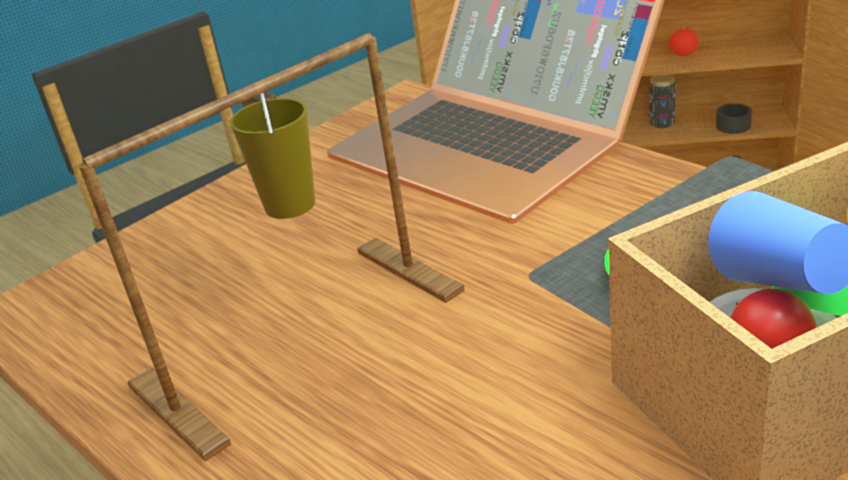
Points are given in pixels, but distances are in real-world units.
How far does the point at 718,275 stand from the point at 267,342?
1.589ft

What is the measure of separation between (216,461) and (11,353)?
13.59 inches

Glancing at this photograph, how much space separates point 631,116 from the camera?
284.3cm

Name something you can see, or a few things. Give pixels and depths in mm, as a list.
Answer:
- cup (778, 245): 769 mm

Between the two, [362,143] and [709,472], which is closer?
[709,472]

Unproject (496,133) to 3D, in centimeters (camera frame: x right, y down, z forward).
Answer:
(10.4, -15.3, 137.3)

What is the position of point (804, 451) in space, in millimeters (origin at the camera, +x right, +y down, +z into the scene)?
(303, 169, 761)

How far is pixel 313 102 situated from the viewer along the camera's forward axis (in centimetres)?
377.9

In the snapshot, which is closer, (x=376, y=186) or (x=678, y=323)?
(x=678, y=323)

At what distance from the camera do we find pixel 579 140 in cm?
132.6

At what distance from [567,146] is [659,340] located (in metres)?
0.539

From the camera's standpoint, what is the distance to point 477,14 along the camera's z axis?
1483mm

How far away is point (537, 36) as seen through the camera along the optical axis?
1410 millimetres

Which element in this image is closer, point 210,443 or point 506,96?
point 210,443

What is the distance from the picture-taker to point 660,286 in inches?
31.00

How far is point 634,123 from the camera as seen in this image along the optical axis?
9.199 ft

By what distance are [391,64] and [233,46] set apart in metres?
0.683

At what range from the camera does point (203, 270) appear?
1.196 metres
